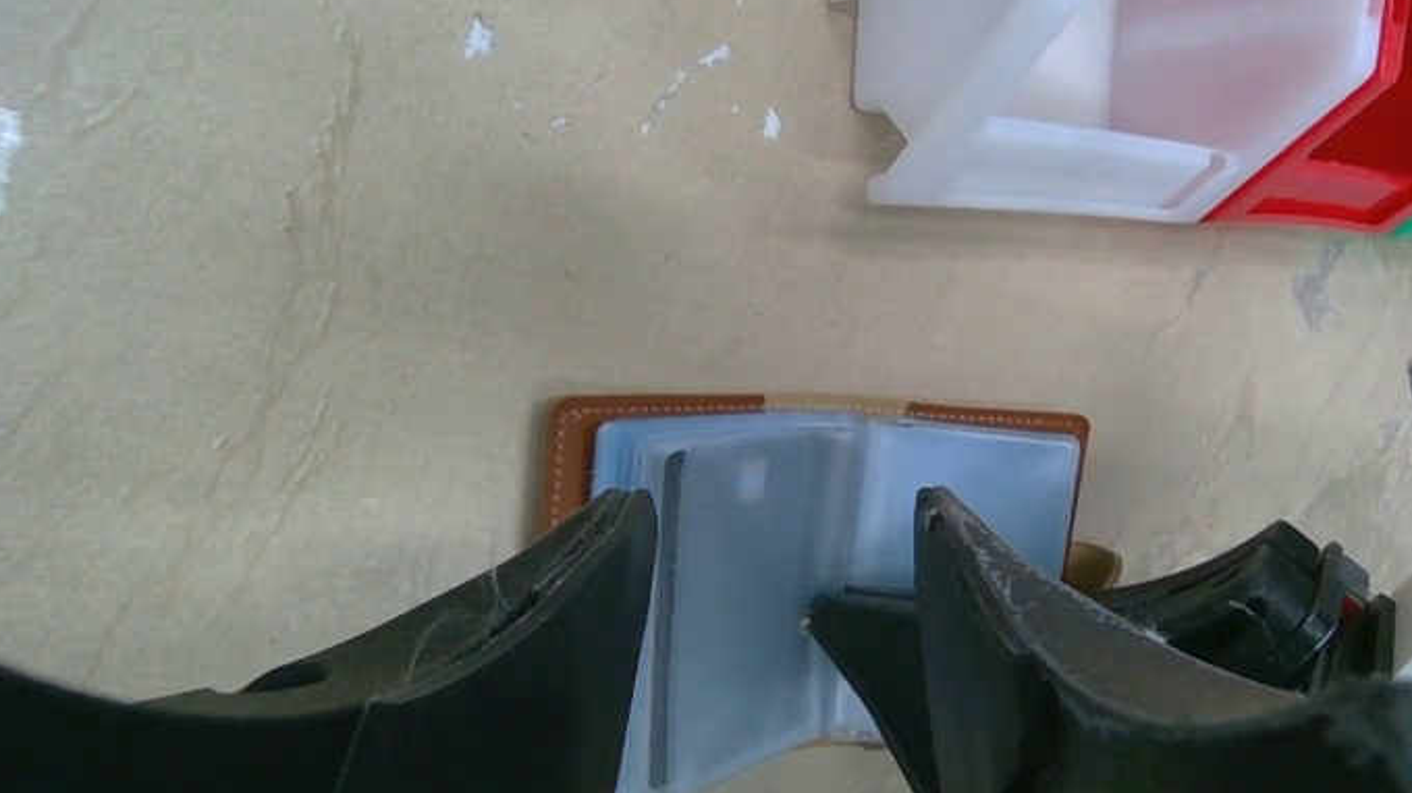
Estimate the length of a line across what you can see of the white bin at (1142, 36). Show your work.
Physical span ≈ 13.2 cm
Edge pixels: (858, 36), (1377, 36)
Span in the image = 1377 - 858 = 519 px
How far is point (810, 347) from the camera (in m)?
0.239
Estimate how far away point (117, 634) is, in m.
0.164
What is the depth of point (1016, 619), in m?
0.089
